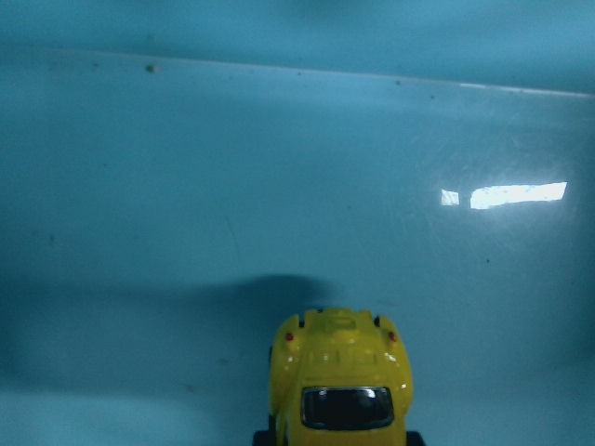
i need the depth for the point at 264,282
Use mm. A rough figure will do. About 169 mm.
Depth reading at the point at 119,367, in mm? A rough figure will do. About 173 mm.
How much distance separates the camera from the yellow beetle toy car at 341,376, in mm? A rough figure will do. About 117 mm.
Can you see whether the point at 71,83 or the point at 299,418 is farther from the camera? The point at 71,83.
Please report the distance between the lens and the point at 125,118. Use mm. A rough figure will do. About 151 mm.
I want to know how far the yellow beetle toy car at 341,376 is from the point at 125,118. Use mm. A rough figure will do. About 112 mm.
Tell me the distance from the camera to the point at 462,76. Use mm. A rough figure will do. About 155 mm.
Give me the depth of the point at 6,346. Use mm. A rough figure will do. About 168 mm.
